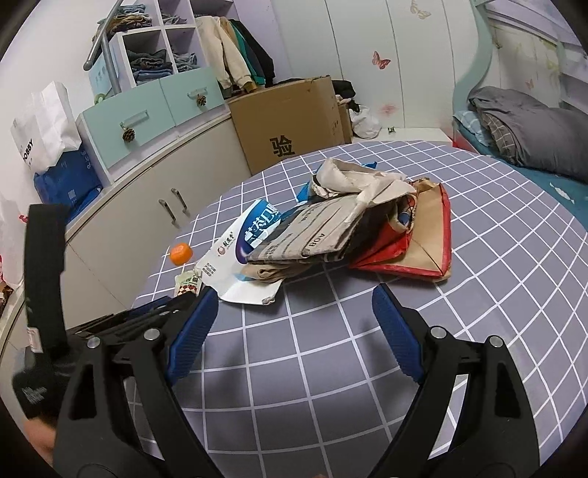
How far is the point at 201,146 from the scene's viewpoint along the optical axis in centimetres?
85.2

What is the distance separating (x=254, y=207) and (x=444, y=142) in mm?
1331

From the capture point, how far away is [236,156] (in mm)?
1072

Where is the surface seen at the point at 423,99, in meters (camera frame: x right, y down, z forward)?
(0.881, -0.868, 1.188)

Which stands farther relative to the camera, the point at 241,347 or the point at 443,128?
the point at 443,128

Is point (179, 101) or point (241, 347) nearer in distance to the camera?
point (241, 347)

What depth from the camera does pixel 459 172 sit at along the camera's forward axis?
25.8 centimetres

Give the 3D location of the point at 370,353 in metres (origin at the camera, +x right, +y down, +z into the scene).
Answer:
(0.050, 0.085, 0.127)

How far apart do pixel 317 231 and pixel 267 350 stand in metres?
0.094

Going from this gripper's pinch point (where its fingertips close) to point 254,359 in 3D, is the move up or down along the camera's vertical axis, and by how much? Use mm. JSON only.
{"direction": "down", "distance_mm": 61}

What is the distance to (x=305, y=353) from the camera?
0.455 ft

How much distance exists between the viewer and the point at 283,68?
1287mm

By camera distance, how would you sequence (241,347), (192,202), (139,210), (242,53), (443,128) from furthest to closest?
(443,128) > (242,53) > (192,202) > (139,210) > (241,347)

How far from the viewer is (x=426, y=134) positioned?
1.195 m

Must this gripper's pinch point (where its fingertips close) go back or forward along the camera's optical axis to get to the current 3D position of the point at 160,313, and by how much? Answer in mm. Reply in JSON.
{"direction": "back", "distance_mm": 21}

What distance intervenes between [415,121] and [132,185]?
167.0 cm

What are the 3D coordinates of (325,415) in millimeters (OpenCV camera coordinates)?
(18, 115, 100)

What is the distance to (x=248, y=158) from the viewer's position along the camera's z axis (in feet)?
3.627

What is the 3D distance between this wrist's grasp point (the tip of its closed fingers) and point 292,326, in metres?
0.049

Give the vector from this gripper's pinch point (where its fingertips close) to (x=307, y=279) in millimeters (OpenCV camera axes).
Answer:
(9, 9, 62)

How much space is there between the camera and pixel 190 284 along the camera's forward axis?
0.205 meters

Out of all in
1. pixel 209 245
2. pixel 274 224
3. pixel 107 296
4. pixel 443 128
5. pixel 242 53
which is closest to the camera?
pixel 274 224

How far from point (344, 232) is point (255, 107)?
0.978m

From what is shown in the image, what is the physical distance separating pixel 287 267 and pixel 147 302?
0.597 ft

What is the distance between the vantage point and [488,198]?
20.1cm

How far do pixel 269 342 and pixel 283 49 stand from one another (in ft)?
5.442

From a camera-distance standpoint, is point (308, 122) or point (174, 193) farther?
point (308, 122)
